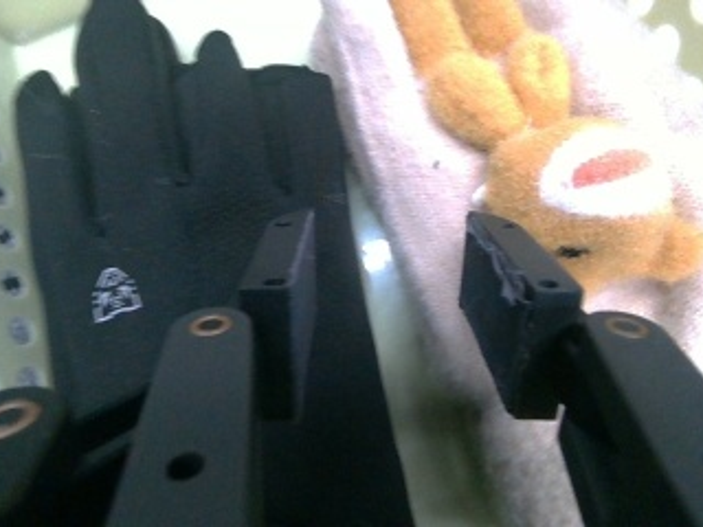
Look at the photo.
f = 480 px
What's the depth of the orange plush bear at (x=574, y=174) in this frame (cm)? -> 9.2cm.
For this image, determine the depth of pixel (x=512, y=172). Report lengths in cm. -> 10.0cm.
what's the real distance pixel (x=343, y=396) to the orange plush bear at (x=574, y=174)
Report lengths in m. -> 0.073m.
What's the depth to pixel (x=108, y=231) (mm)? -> 128mm.
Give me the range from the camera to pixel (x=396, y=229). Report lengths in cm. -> 12.6cm.
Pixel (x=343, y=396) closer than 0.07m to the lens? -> No.
